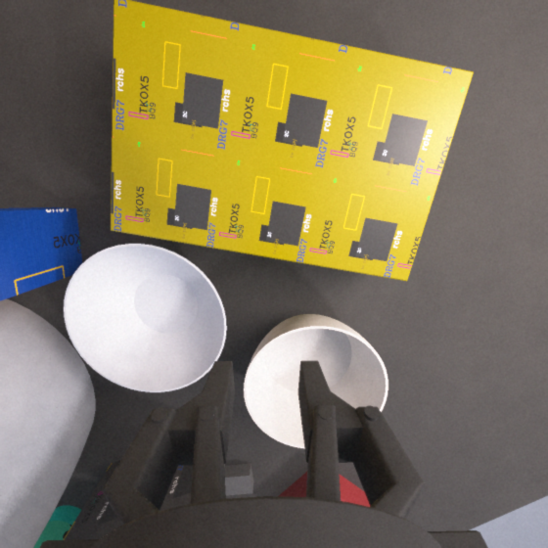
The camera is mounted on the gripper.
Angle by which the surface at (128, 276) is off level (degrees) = 44 degrees
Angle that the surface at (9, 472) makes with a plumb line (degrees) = 5 degrees
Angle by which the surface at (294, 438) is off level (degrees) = 85 degrees
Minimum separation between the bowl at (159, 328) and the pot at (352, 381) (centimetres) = 2.3 cm
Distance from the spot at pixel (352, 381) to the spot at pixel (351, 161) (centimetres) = 18.5 cm
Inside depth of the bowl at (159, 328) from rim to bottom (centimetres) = 3.8 cm
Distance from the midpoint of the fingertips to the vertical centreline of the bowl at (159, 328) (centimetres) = 9.3 cm
